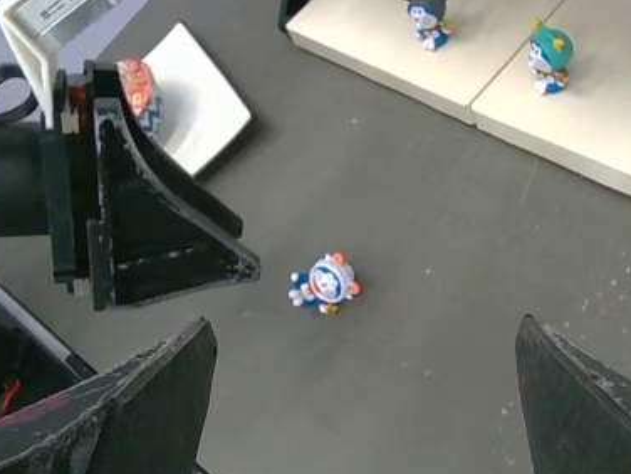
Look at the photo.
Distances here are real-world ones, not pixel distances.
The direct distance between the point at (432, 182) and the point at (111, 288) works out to 9.9 inches.
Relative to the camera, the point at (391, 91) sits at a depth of 21.8 inches.
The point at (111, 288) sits 12.8 inches from the camera.
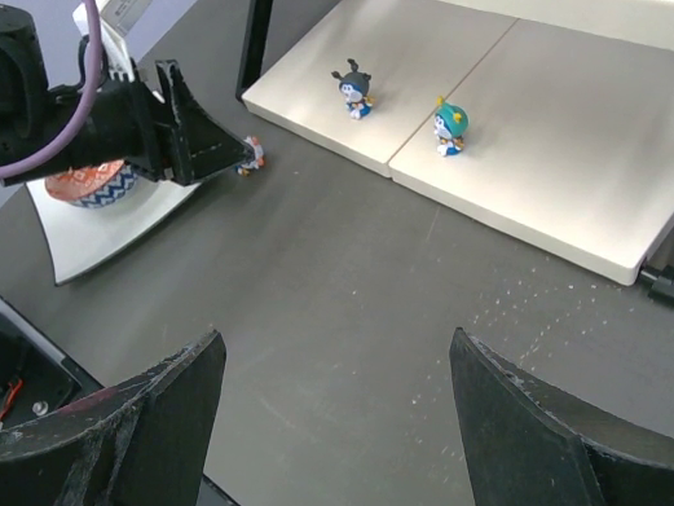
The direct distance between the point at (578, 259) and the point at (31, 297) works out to 22.7 inches.
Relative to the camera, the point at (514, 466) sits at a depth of 3.6 inches.
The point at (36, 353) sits 20.5 inches from the camera.
